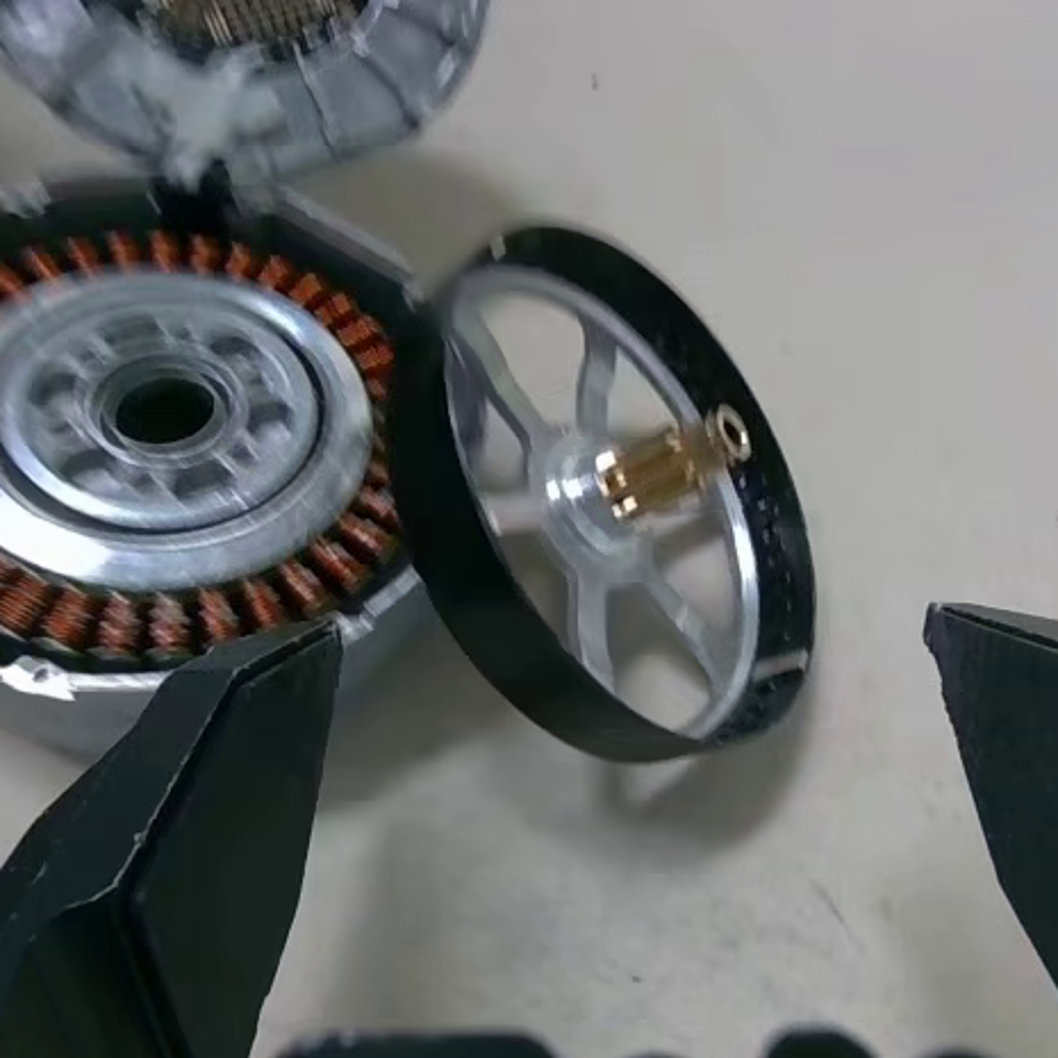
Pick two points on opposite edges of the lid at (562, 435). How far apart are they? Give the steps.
Physical span ≈ 7.9 cm
Edge pixels: (476, 263), (718, 747)
Span in the image = √((718 − 476)² + (747 − 263)²) = 541 px
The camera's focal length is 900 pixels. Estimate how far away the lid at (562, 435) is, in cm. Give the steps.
Distance = focal length × physical span / span in the image = 900 × 7.9 / 541 = 13.1 cm
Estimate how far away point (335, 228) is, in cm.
15.5
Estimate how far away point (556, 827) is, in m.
0.139
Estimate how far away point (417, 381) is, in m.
0.116
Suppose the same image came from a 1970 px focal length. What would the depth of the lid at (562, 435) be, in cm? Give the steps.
Distance = focal length × physical span / span in the image = 1970 × 7.9 / 541 = 28.8 cm
